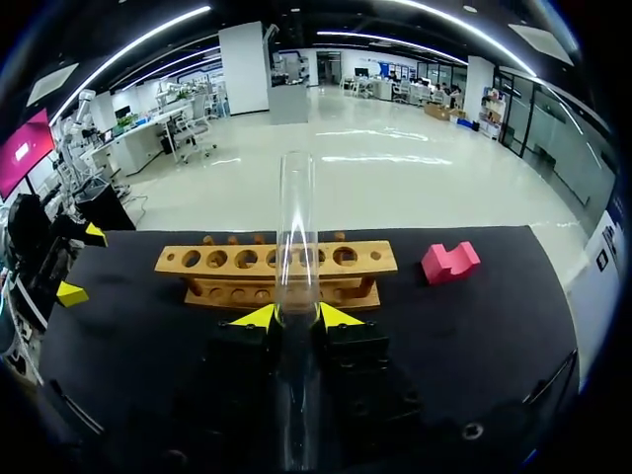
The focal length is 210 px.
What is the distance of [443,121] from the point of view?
12.851 feet

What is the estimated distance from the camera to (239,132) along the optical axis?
322.7 centimetres

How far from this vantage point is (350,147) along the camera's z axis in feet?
8.31

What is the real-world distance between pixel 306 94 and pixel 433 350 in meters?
3.77

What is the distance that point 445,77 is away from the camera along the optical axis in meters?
4.03

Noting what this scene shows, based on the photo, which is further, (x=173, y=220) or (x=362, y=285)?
(x=173, y=220)

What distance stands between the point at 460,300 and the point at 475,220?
6.286ft

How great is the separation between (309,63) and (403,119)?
335.6cm

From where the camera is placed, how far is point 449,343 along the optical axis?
0.18 m

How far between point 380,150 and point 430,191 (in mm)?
955

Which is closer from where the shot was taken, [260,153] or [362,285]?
[362,285]

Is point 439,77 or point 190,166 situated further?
point 439,77

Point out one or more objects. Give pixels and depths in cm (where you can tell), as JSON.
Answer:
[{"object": "tube", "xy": [296, 247]}, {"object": "rack", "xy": [276, 262]}, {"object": "pink block", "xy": [451, 262], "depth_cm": 22.9}]

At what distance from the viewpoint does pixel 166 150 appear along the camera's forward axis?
2.92 meters

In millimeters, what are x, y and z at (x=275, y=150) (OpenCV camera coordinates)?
(-365, -1017, 2517)

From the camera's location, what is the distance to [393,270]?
0.17 m

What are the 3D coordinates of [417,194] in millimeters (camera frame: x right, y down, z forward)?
(1096, -350, 1787)

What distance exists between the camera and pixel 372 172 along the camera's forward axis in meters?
2.06
